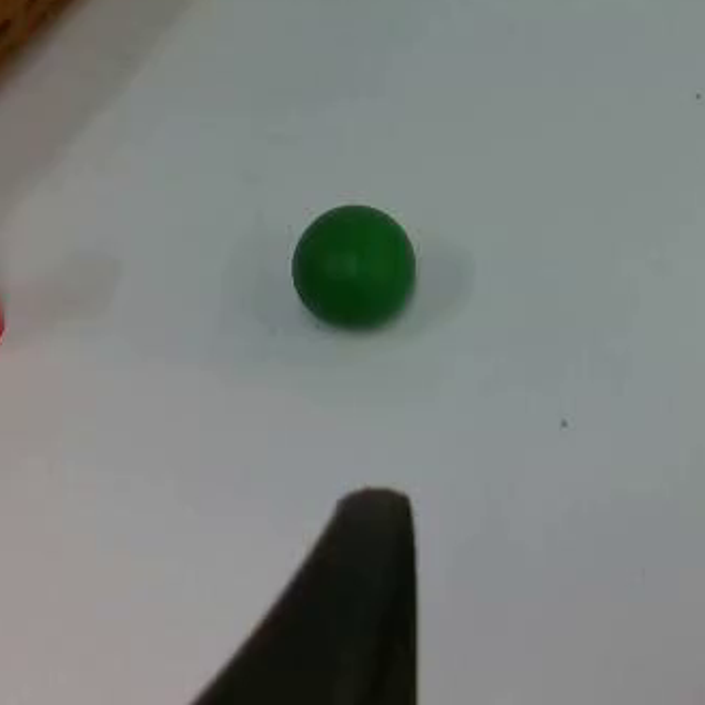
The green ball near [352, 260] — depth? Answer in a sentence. As far as I can tell, the green ball near [352, 260] is 45.7cm from the camera.
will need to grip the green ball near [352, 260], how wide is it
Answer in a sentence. The real-world width of the green ball near [352, 260] is close to 4.3cm.
